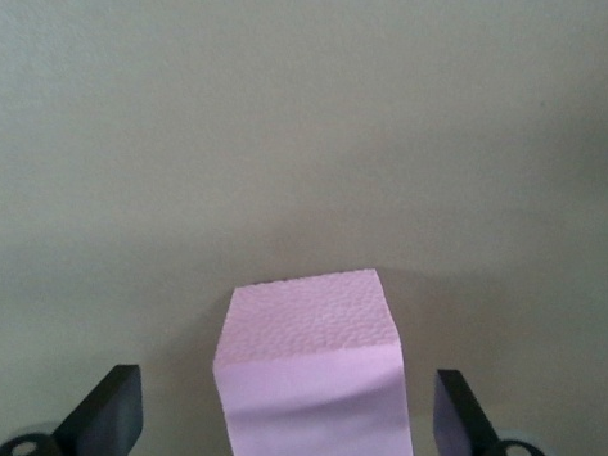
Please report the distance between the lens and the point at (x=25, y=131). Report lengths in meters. 0.199 meters from the camera.
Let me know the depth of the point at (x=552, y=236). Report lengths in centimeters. It's about 21.6 centimeters away.
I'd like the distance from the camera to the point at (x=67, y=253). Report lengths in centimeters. It's about 21.5 centimeters away.
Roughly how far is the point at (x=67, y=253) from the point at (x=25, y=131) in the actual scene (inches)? Straight line: 2.1 inches.
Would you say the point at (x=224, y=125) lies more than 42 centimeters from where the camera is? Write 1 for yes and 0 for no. 0
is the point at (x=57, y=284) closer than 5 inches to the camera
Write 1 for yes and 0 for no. 0
